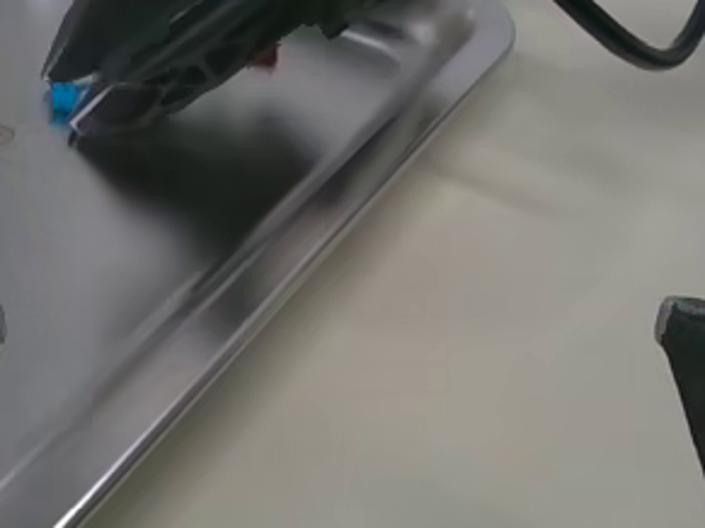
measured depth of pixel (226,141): 26.3 centimetres
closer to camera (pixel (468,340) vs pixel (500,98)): Pixel (468,340)
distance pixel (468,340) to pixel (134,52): 11.5 centimetres
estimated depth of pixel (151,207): 23.5 centimetres
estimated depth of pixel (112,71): 25.0 centimetres
